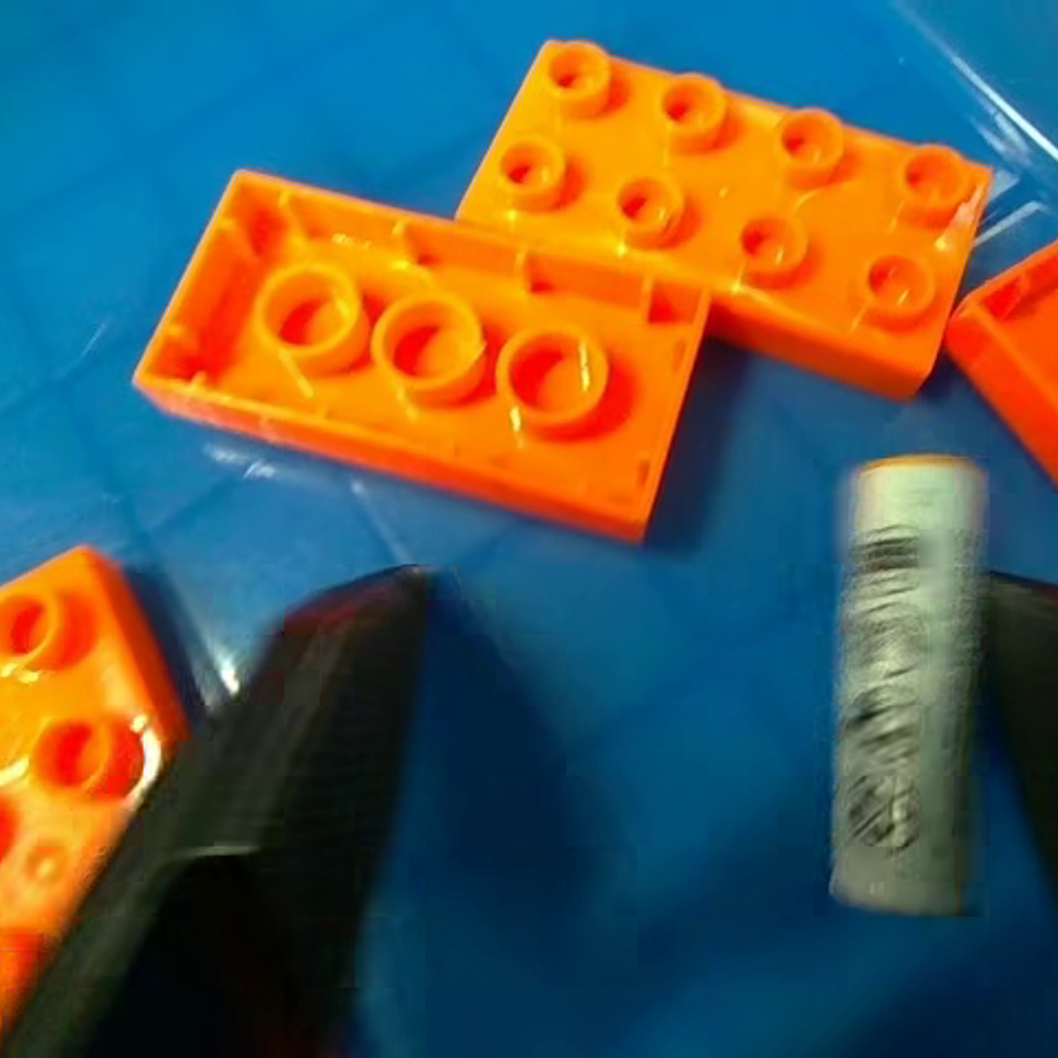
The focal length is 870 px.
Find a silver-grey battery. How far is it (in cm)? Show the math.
Pixel: (902, 816)
Edges: (898, 910), (917, 457)
Size in the image = √((917 - 898)² + (910 - 457)²) = 453 px
Real size ≈ 4.8 cm
Distance from the camera = focal length · real size / size in the image = 870 · 4.8 / 453 = 9.2 cm
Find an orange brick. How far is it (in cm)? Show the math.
Pixel: (823, 232)
Edges: (498, 132), (956, 285)
Size in the image = √((956 - 498)² + (285 - 132)²) = 483 px
Real size ≈ 6.2 cm
Distance from the camera = focal length · real size / size in the image = 870 · 6.2 / 483 = 11.2 cm
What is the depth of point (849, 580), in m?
0.101
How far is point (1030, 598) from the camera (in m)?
0.081
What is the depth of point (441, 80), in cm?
13.0
